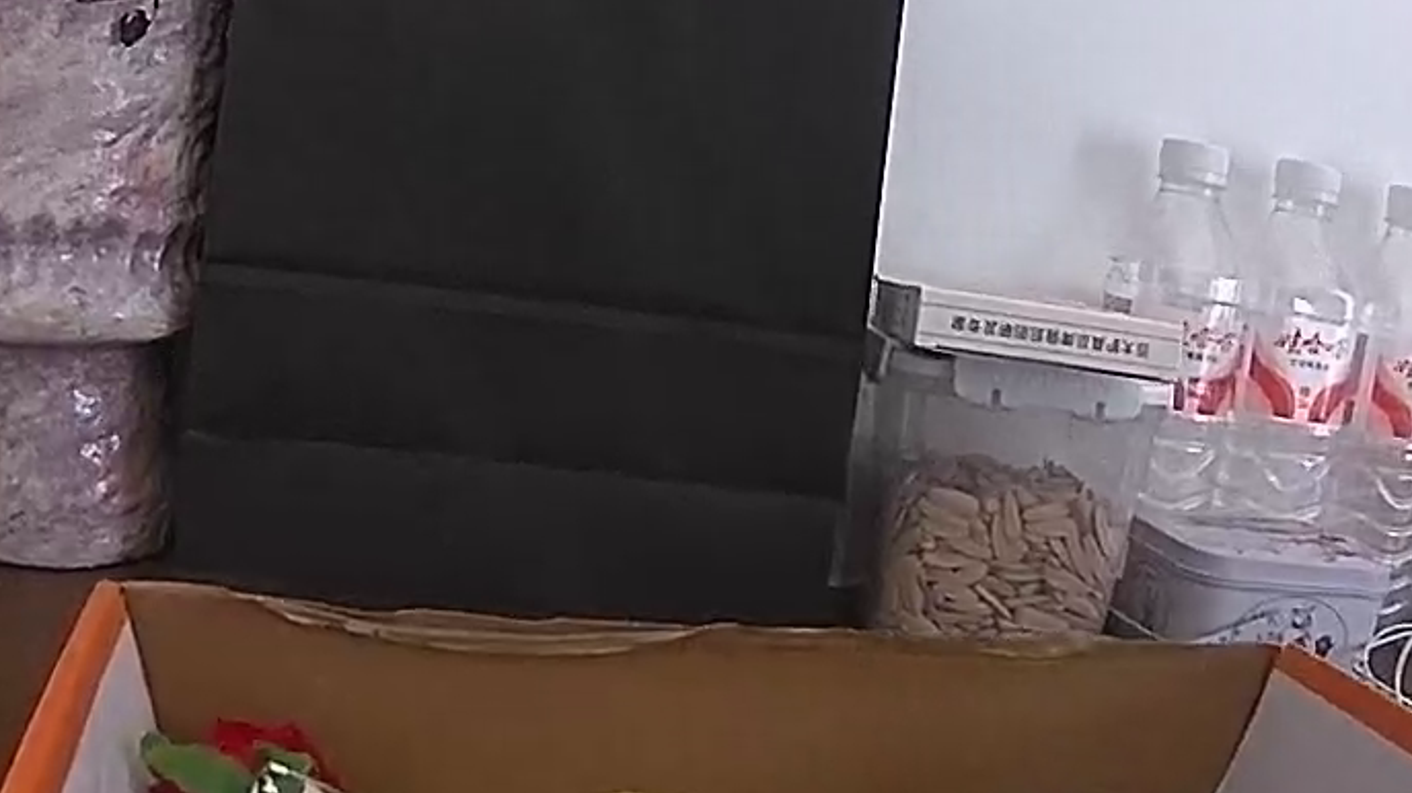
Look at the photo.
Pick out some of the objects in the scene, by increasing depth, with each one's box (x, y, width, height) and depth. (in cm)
- clear plastic food jar: [867, 349, 290, 290], 58.8 cm
- plastic water bottle: [1219, 158, 142, 370], 65.1 cm
- plastic water bottle: [1106, 138, 140, 378], 66.4 cm

